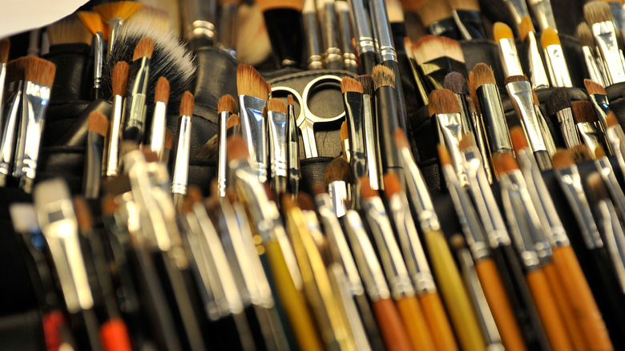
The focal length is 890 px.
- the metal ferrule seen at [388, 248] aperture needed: 6 mm
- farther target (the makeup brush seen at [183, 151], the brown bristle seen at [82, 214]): the makeup brush
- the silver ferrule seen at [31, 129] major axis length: 40 mm
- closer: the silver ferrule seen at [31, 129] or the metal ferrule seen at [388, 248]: the metal ferrule
